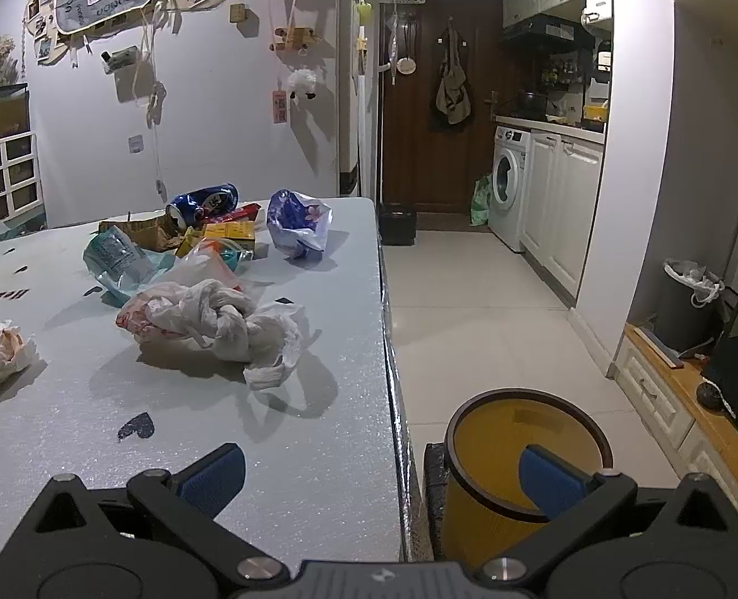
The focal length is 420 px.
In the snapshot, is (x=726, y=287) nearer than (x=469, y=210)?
Yes

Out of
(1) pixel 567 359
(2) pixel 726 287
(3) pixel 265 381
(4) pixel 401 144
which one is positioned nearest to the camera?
(3) pixel 265 381

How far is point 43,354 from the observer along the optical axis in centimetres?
30.3

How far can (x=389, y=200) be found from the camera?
3.358m

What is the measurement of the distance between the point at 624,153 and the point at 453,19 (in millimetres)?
2188

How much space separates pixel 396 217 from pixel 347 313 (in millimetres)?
2416

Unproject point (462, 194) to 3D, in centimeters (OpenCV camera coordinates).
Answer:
(76.4, -88.3, 333.8)

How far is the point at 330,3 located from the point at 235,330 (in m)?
1.154

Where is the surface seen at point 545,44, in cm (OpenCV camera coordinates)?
(123.9, -190.9, 241.6)

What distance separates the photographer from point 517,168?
2.534 m

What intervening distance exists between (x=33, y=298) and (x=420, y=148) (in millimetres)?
3121

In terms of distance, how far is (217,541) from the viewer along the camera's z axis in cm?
6.4

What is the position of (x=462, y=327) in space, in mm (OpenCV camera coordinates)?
(415, 121, 1824)

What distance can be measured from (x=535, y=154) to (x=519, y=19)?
1190mm

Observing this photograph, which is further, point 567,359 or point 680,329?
point 567,359

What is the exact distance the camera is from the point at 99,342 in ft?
1.052

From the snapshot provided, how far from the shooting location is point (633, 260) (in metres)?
1.324

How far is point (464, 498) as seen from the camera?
485mm

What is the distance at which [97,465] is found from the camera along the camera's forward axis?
19.5cm

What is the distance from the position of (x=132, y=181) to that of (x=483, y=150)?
2737mm

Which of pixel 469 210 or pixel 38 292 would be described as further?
pixel 469 210

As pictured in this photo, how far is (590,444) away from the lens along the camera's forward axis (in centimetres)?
54.2

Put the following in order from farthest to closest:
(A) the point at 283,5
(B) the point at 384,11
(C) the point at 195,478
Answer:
(B) the point at 384,11 → (A) the point at 283,5 → (C) the point at 195,478
